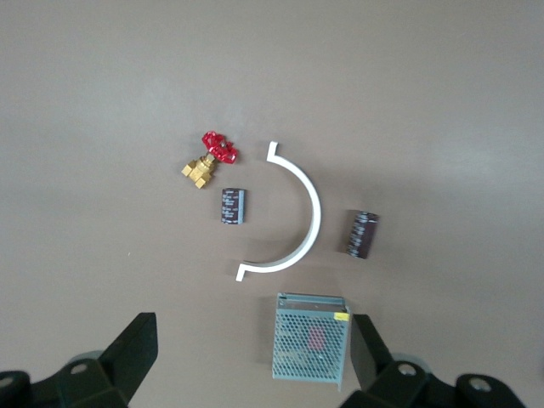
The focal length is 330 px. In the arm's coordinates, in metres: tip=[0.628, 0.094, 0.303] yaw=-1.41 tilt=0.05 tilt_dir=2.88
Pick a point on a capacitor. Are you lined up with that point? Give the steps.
Capacitor: at (361, 234)
Going straight down, the gripper lands at: (271, 222)
Offset right in the image ≈ 0.121 m
Offset up in the image ≈ -0.012 m
Image right, in the arm's axes = (cos(yaw), sin(yaw)) = (cos(-1.41), sin(-1.41)) = (0.160, -0.987)
Image up, in the arm's axes = (-sin(yaw), cos(yaw)) = (0.987, 0.160)
Move = offset right * image right + offset up * image up = 0.121 * (0.160, -0.987) + (-0.012) * (0.987, 0.160) = (0.008, -0.121) m
Goal = tip + move = (0.628, 0.094) + (0.008, -0.121) = (0.636, -0.027) m
Distance to move = sqrt(0.008^2 + (-0.121)^2) = 0.121 m
Lined up (within 0.02 m)? 0.121 >= 0.02, so no
